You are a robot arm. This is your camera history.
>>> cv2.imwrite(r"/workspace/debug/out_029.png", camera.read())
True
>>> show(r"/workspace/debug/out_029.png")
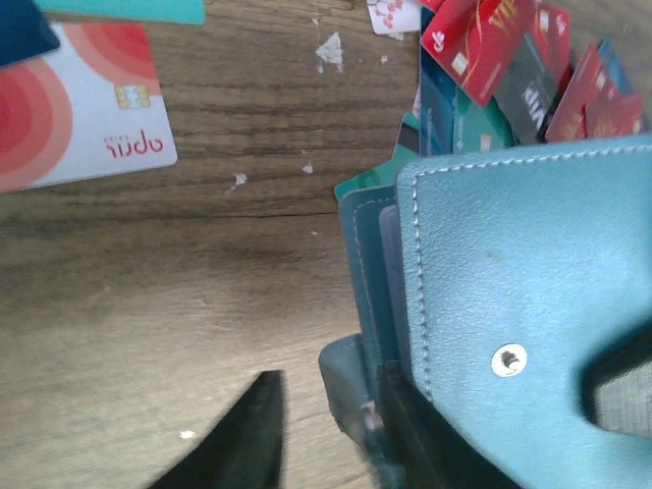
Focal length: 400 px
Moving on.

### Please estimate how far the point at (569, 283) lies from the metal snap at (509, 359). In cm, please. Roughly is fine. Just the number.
2

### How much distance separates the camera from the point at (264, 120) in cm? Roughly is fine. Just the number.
18

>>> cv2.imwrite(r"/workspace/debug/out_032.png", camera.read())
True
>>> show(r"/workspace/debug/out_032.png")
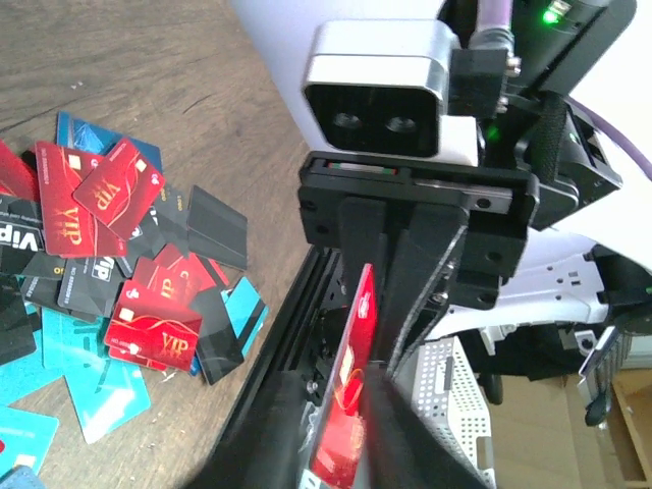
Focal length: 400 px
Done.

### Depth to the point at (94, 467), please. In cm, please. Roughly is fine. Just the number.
28

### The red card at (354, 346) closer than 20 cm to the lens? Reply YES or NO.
YES.

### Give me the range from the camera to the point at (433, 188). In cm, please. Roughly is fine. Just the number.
16

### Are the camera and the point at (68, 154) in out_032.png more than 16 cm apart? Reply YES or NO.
YES.

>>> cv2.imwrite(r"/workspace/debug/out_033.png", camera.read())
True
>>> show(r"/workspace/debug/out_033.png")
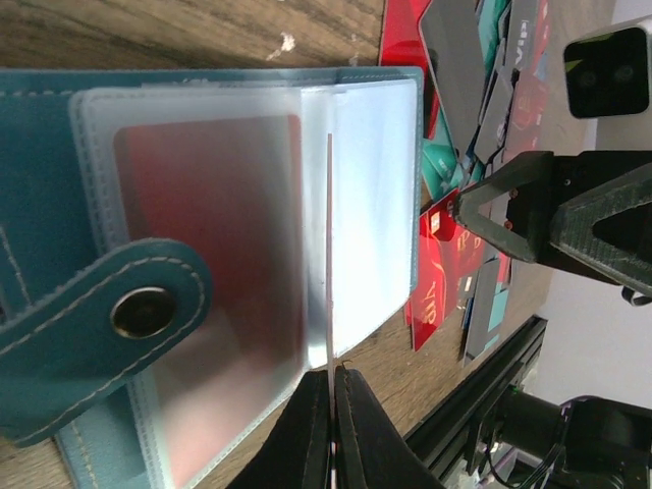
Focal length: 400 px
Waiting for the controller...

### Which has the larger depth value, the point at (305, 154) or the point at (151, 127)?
point at (305, 154)

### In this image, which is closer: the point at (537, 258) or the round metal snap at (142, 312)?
round metal snap at (142, 312)

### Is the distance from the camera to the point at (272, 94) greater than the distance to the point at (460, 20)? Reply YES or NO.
NO.

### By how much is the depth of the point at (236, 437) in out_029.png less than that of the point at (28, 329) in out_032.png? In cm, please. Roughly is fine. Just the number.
20

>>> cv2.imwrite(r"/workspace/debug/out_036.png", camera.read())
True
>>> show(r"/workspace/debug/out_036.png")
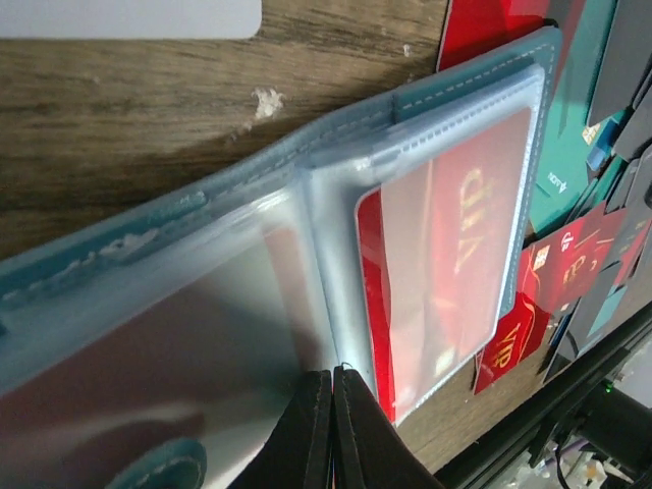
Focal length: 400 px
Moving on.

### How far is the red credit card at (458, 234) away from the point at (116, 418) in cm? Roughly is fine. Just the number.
8

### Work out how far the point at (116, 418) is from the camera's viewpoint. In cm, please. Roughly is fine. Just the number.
6

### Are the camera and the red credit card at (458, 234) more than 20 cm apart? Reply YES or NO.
NO.

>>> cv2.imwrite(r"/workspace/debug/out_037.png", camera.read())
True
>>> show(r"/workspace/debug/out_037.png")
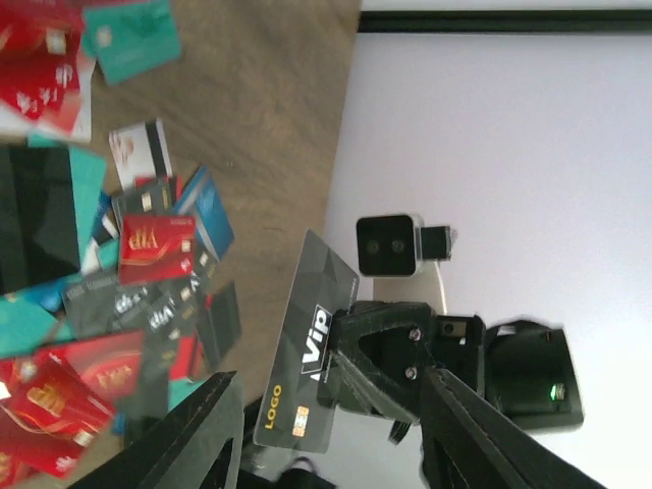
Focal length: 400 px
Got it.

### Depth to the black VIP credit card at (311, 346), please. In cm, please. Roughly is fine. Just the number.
17

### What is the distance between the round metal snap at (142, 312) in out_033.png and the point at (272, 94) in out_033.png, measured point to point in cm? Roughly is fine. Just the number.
6

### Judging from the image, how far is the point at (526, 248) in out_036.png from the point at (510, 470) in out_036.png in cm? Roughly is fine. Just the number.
29

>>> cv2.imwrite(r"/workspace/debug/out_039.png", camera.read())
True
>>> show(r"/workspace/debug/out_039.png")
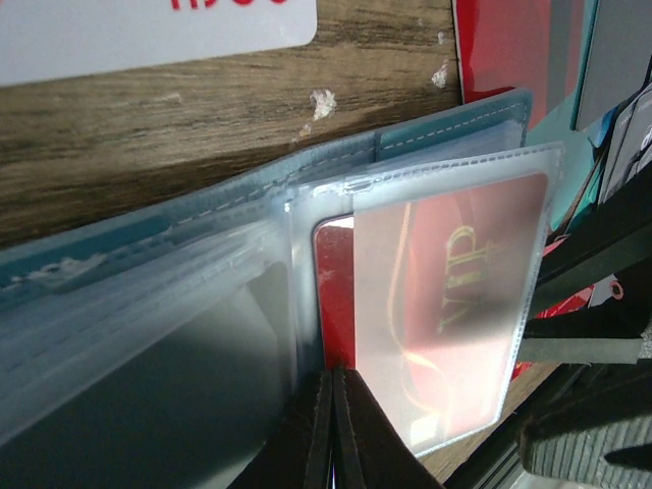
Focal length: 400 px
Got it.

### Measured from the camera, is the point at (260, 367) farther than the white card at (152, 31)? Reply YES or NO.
YES.

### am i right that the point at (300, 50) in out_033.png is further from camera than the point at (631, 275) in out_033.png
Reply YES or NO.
NO.

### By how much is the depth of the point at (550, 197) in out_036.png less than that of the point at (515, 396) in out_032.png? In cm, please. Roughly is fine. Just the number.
272

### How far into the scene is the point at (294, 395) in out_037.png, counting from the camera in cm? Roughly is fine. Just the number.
16

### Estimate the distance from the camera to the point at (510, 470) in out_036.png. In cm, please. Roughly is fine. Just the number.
35

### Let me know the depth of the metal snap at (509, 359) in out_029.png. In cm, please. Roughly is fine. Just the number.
10

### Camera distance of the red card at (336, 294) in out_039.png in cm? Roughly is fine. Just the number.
8

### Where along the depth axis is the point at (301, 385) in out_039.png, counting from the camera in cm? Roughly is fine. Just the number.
9

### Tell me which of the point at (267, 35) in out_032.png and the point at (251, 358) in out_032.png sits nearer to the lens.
point at (251, 358) in out_032.png

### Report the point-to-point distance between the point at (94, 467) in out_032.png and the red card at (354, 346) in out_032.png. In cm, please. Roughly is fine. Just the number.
27

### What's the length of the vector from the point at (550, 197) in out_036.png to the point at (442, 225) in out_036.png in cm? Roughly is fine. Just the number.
9

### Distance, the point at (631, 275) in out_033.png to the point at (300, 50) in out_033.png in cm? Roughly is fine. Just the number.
16

